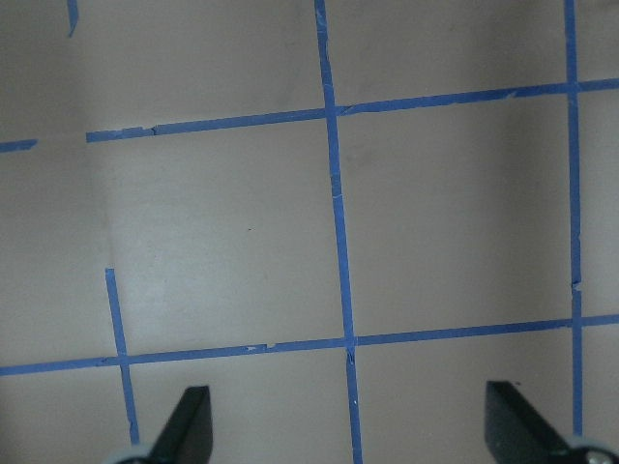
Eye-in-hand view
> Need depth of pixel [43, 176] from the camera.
~465 millimetres
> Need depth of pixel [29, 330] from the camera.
~488 millimetres
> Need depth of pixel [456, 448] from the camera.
~495 millimetres
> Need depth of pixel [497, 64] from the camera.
~438 millimetres
